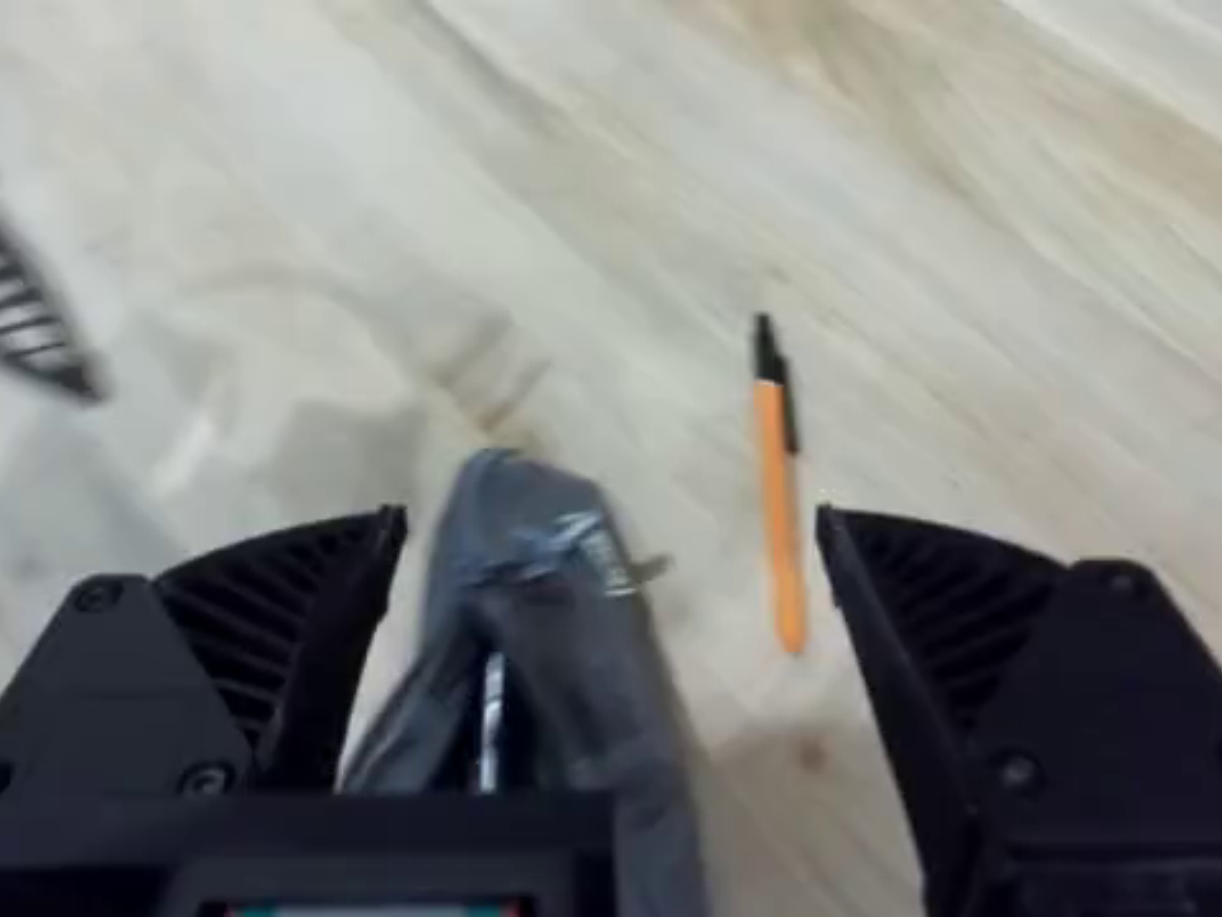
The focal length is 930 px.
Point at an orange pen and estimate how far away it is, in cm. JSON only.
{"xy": [780, 510], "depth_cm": 38.4}
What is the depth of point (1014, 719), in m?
0.103
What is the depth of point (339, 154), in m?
0.486
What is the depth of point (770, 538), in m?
0.387
